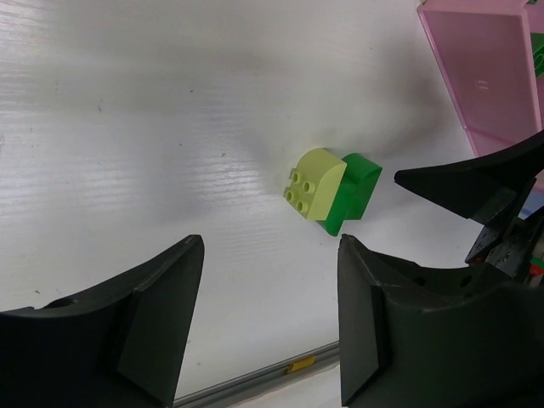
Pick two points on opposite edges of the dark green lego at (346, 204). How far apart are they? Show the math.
True size ≈ 6.6 cm
Endpoints: (334, 235), (365, 158)
Apparent size = √((365 - 334)² + (235 - 158)²) = 83 px
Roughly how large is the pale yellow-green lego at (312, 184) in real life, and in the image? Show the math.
True size ≈ 5.2 cm
Endpoints: (301, 214), (326, 150)
Apparent size = √((326 - 301)² + (214 - 150)²) = 69 px
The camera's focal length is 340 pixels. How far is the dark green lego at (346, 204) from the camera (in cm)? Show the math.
Depth = focal length · true size / apparent size = 340 · 6.6 / 83 = 27.0 cm
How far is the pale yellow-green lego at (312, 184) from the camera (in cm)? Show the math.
Depth = focal length · true size / apparent size = 340 · 5.2 / 69 = 25.6 cm
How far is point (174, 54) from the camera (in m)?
0.18
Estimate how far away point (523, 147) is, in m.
0.20
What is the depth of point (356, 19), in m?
0.22
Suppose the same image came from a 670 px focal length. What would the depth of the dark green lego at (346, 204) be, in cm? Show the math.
Depth = focal length · true size / apparent size = 670 · 6.6 / 83 = 53.3 cm
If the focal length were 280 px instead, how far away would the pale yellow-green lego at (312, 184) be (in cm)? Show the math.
Depth = focal length · true size / apparent size = 280 · 5.2 / 69 = 21.1 cm
